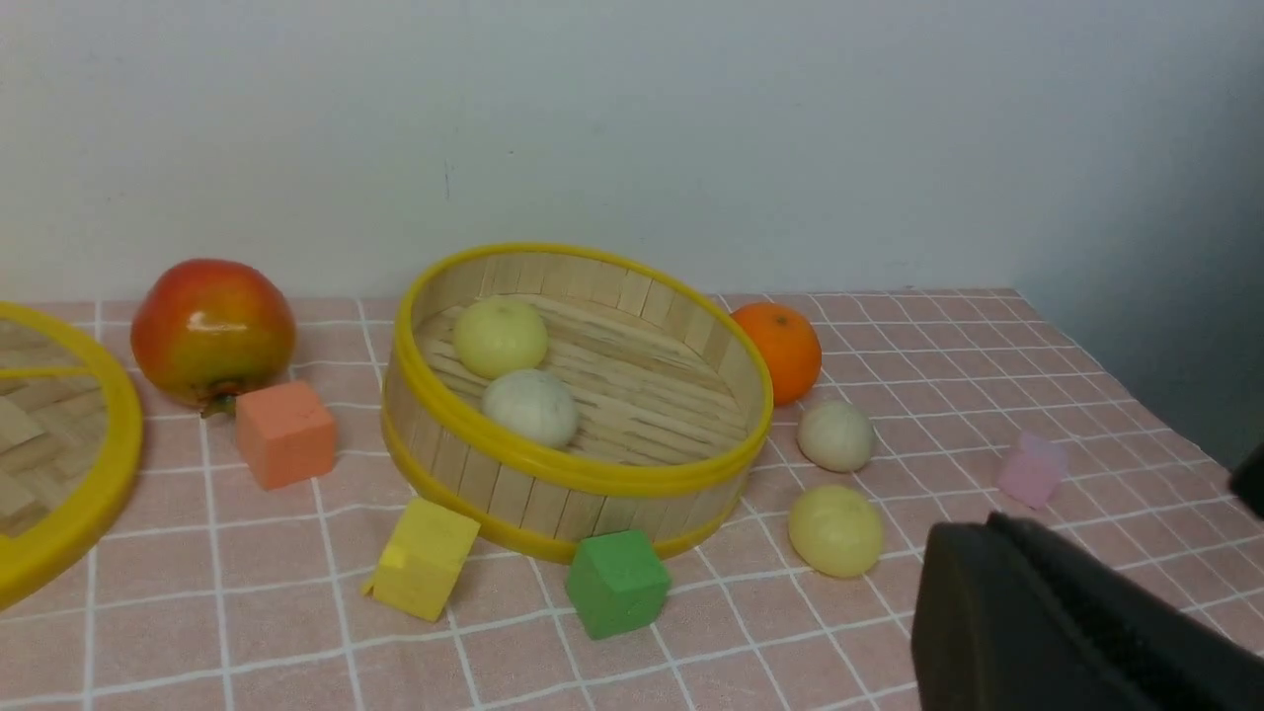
Q: Can you tell me whether the basket at pixel (x=656, y=361) or the yellow block at pixel (x=410, y=584) is smaller in real life?
A: The yellow block.
Q: The lilac block at pixel (x=1033, y=470) is where the yellow block at pixel (x=410, y=584) needs to go. Does it have to move closer to the camera or farther from the camera?
A: Farther.
Q: From where the camera sits, is the yellow block at pixel (x=410, y=584) closer or farther than the orange at pixel (x=774, y=324)?
A: Closer.
Q: Is the basket at pixel (x=656, y=361) to the right of the yellow block at pixel (x=410, y=584) or to the left of it, in the image?
A: Right.
Q: To bring the yellow block at pixel (x=410, y=584) to the lilac block at pixel (x=1033, y=470), is the motion to the right or to the left in the image?
A: Right.
